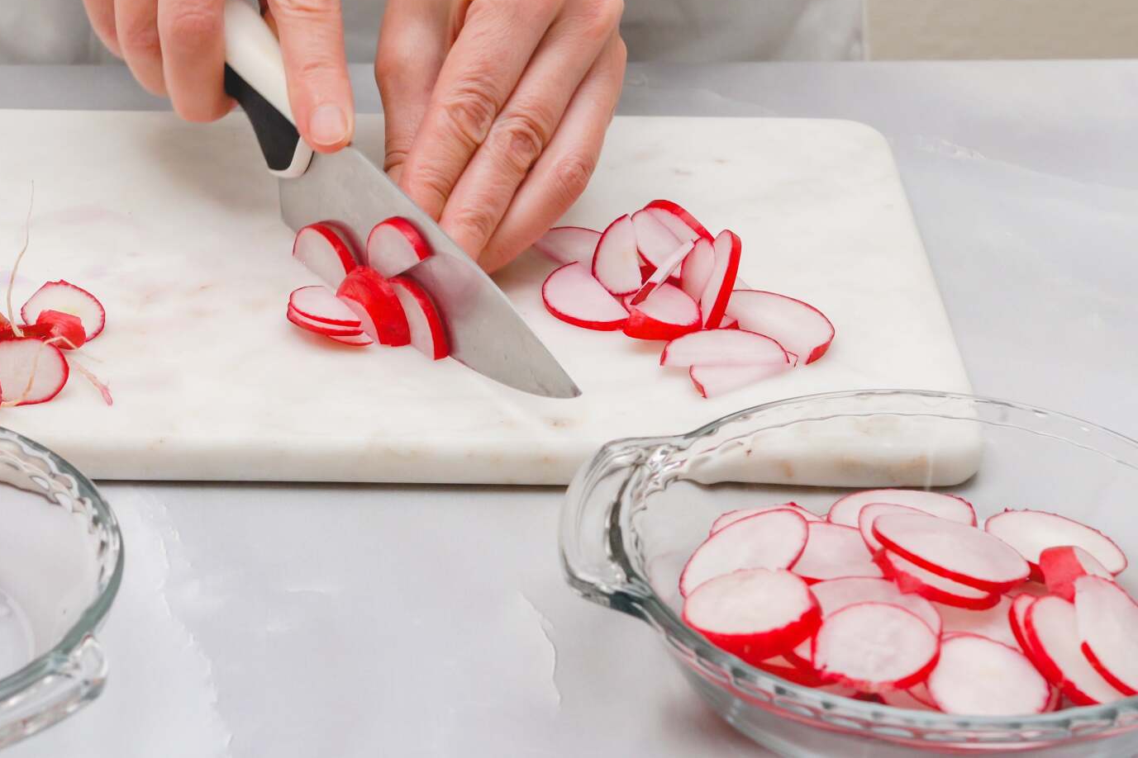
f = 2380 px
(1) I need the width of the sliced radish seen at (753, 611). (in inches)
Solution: It measures about 1.6 in.
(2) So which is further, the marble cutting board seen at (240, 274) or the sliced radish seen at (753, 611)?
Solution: Looks like the marble cutting board.
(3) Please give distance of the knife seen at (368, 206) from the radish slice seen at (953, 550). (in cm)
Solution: I'd say 27.8 cm.
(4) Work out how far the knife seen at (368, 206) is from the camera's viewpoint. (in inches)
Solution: Estimated at 34.2 in.
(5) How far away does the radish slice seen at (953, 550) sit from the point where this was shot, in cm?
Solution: Looks like 66.5 cm.
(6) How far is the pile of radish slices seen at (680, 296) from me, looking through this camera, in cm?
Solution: 85.6 cm, roughly.
